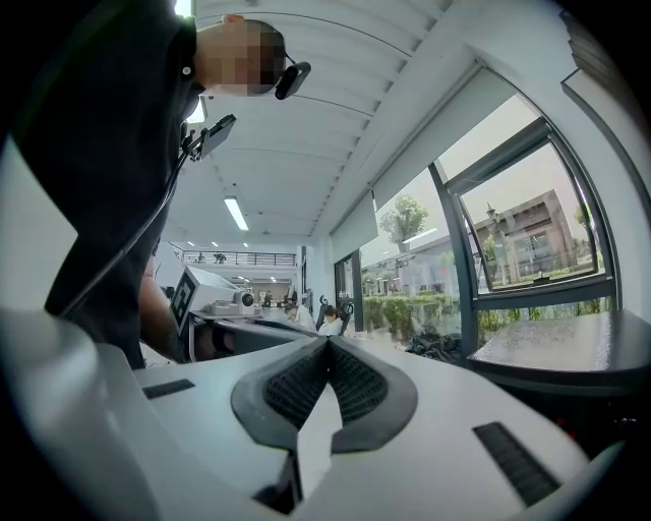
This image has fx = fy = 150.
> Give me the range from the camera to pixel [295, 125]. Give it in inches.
50.5 in from the camera.
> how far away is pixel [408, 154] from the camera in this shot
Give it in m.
That's 1.189 m.
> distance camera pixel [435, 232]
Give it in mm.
1091 mm from the camera.
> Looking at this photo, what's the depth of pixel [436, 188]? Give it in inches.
38.5 in from the camera.
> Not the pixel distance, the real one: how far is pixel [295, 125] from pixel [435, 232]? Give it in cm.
Around 170.8 cm.
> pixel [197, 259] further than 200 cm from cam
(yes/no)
yes
